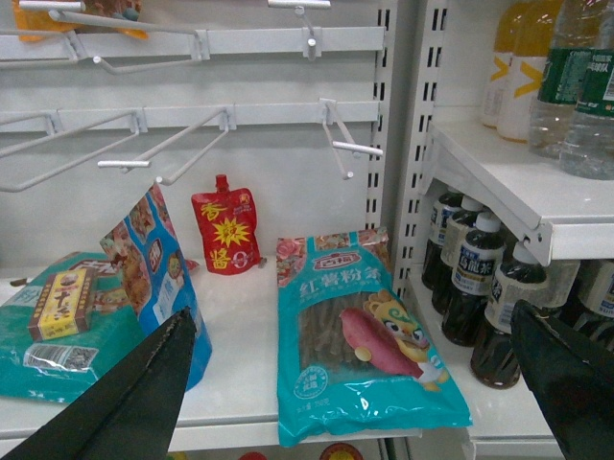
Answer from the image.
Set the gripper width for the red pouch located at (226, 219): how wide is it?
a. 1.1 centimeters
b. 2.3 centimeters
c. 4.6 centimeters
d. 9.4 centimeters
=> d
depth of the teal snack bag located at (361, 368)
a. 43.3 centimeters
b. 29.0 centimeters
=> a
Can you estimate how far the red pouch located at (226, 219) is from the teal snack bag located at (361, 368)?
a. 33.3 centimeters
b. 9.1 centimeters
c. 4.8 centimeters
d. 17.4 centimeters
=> a
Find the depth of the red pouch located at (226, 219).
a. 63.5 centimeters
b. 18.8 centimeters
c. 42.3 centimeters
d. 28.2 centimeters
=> a
